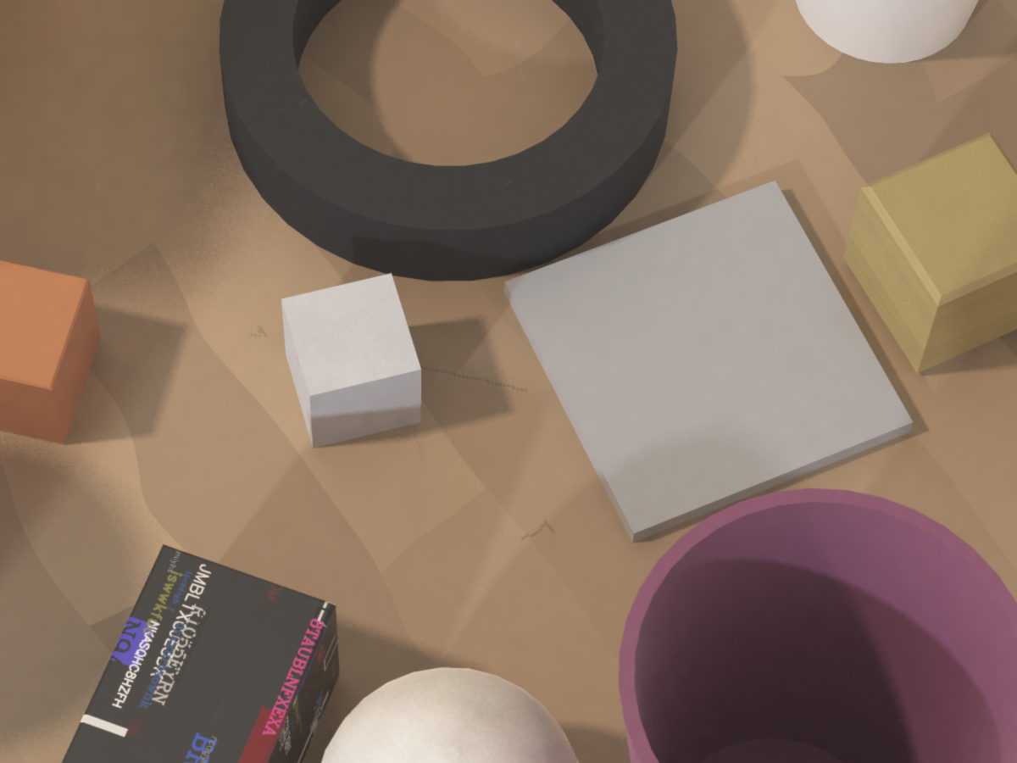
dist the cube located at 352,360 to the block located at 941,251: 13.8 cm
lens-to-cube located at 352,360 distance: 68.7 cm
d(the tile located at 706,359, point 388,113): 10.5 cm
camera range to point 388,113: 75.0 cm
depth reading for point 868,518: 59.4 cm
closer one (the block located at 941,251, point 831,509): point 831,509
estimated 3D distance, point 503,262 to point 575,554: 7.6 cm
camera depth of point 503,262: 72.3 cm
